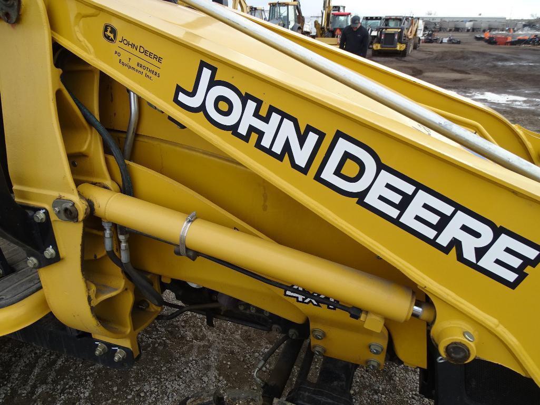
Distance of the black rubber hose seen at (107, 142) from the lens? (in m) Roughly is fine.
1.4 m

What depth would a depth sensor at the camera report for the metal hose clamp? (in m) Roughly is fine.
1.3 m

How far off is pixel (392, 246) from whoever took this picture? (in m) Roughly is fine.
1.1 m

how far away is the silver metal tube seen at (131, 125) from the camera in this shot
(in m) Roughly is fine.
1.5 m

